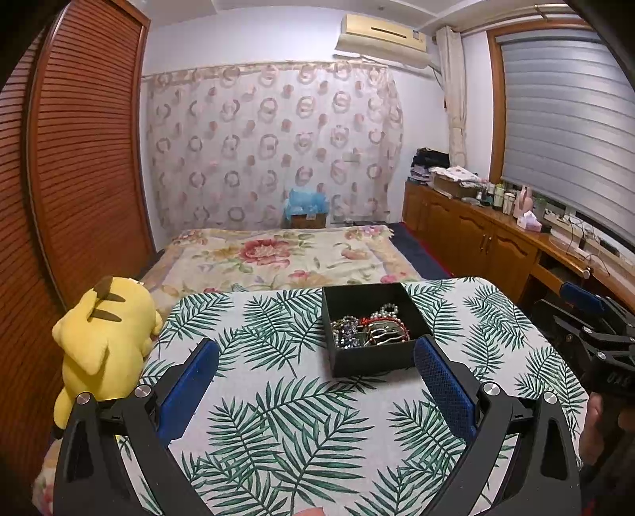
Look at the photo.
(1) If I drew a straight line from the point at (273, 99) to the leaf-print cloth at (278, 417), how long would it be?
Solution: 2.15 m
(2) If I drew a straight line from the jewelry at (369, 332) to the point at (403, 183), how long would it be?
Solution: 2.25 m
(3) If I drew a straight line from the point at (443, 460) to the point at (458, 109), how long would it be?
Solution: 2.41 m
(4) If I drew a straight line from the point at (489, 250) to the point at (284, 186), how long would it be?
Solution: 1.70 m
(5) depth of the leaf-print cloth at (278, 417)
Solution: 0.24 m
